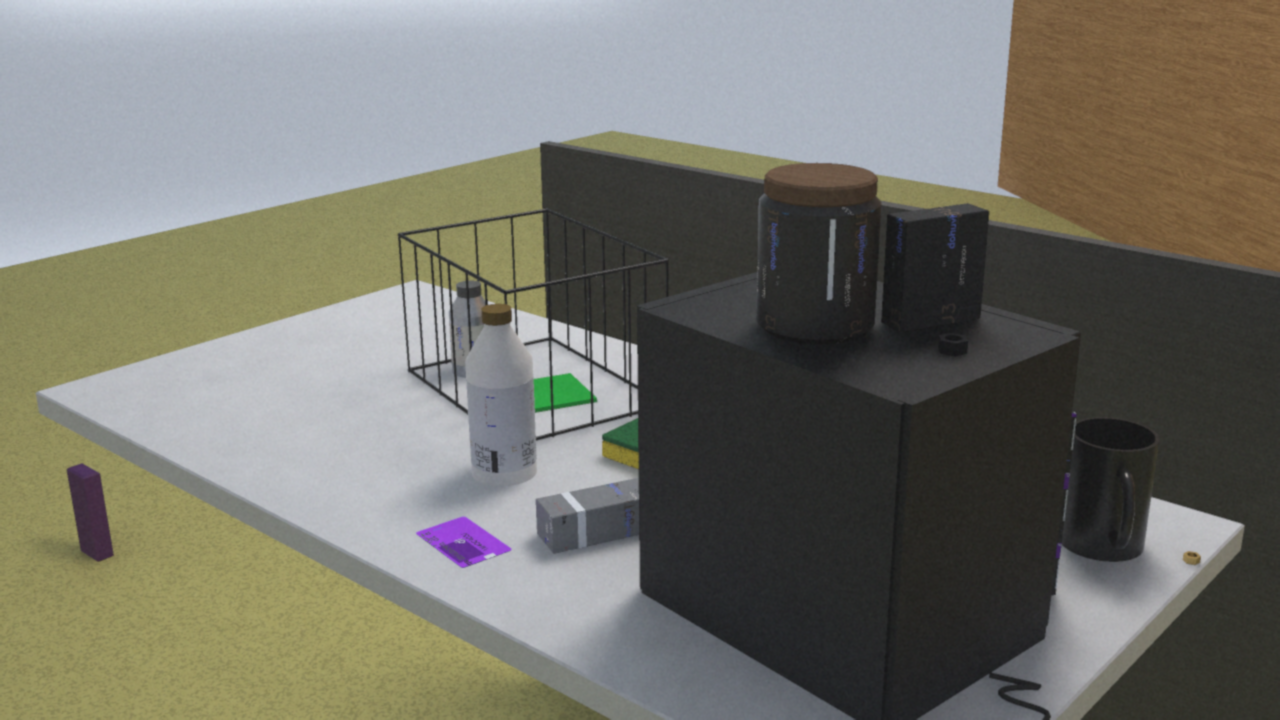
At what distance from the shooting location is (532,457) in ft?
4.49

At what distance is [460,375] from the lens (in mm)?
1643

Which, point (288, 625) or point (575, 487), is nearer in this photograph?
point (575, 487)

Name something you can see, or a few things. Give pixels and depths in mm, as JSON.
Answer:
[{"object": "card", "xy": [463, 541], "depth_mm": 1249}, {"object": "jar", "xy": [818, 252], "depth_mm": 959}]

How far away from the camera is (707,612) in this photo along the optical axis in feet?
3.60

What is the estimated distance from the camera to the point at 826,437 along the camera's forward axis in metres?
0.94

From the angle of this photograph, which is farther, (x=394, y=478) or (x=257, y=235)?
(x=257, y=235)

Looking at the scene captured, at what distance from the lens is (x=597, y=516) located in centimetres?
123.3

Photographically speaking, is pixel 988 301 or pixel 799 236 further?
pixel 988 301

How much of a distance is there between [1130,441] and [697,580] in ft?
1.43

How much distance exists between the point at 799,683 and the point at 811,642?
43mm

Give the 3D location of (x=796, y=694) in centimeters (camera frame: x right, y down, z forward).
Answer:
(11.9, 25.4, 102.0)

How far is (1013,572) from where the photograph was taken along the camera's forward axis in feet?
3.37

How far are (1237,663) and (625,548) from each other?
0.84m

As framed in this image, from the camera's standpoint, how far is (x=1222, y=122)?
4579 mm

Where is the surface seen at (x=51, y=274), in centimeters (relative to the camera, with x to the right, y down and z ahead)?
(-219.9, -31.9, 502.4)

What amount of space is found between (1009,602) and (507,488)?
53.0cm

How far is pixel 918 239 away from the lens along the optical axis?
990mm
